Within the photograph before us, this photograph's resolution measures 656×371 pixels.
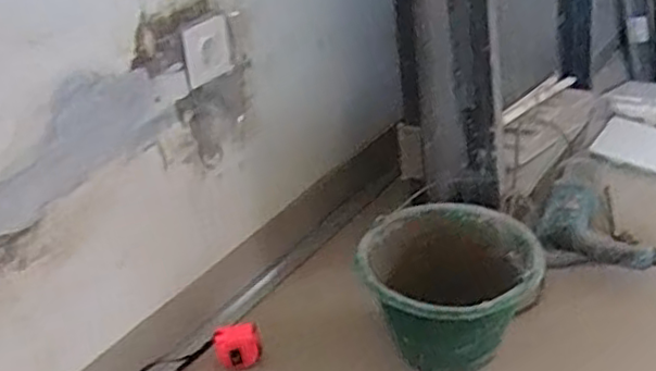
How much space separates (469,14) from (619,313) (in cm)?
55.3

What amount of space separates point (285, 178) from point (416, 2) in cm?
38.2

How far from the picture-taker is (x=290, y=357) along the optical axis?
115.9 centimetres

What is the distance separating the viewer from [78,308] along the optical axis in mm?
965

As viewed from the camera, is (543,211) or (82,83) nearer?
(82,83)

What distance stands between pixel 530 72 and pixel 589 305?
26.39 inches

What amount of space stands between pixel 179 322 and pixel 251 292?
0.165 metres

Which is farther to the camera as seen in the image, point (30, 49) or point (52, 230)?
point (52, 230)

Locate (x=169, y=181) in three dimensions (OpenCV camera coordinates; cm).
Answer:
(-23.5, -0.6, 106.2)

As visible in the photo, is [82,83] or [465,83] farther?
[465,83]

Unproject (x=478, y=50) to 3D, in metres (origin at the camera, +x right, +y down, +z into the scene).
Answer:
(0.254, -0.227, 1.209)

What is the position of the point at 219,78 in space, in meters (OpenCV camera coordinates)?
(-0.164, -0.162, 1.089)

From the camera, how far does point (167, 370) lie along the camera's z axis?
1.106 metres

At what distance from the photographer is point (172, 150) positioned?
105.0 centimetres

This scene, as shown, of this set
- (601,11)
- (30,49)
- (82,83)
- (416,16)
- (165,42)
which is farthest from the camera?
(601,11)

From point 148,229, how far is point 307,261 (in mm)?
395

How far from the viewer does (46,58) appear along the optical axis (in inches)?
32.20

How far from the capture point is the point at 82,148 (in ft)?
2.968

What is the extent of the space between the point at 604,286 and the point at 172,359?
0.736m

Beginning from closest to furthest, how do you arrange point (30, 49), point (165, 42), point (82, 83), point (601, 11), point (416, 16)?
point (30, 49)
point (82, 83)
point (165, 42)
point (416, 16)
point (601, 11)

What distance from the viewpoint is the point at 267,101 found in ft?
3.927

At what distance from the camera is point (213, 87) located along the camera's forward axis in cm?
108.1

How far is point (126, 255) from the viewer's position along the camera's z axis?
1013 millimetres
